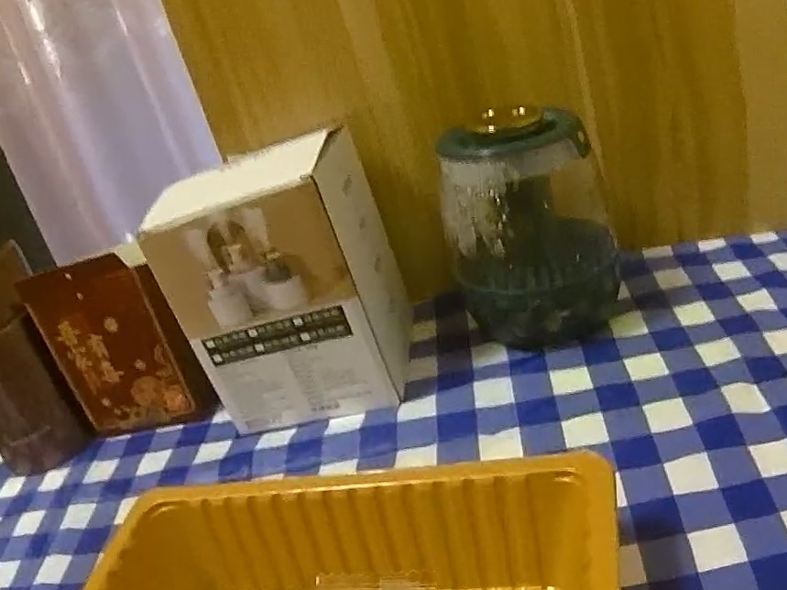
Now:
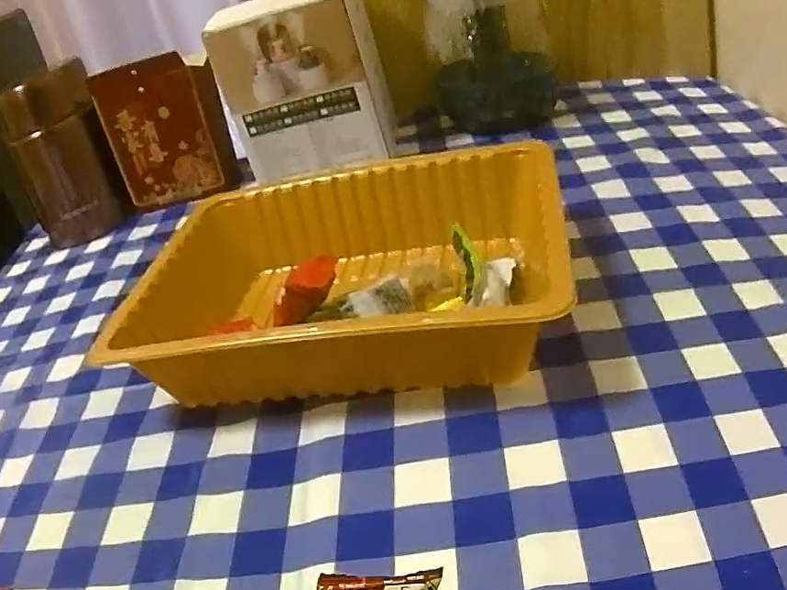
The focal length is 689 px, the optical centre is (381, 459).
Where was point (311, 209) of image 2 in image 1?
[272, 524]
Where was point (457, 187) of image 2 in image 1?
[473, 515]
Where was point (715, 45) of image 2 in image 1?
out of view
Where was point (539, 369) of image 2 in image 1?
out of view
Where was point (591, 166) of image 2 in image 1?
[662, 421]
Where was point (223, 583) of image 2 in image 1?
out of view
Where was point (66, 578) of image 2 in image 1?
out of view
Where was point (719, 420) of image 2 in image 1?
out of view
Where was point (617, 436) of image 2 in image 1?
out of view
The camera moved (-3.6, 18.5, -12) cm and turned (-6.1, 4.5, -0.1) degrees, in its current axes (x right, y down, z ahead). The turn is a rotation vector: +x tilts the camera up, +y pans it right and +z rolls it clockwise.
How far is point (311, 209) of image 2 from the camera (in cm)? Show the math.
Same point in image 1: (272, 524)
Lens distortion: too large to triangulate
Depth ≈ 49.2 cm
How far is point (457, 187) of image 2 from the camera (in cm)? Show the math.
Same point in image 1: (473, 515)
Lens distortion: too large to triangulate
Depth ≈ 46.0 cm
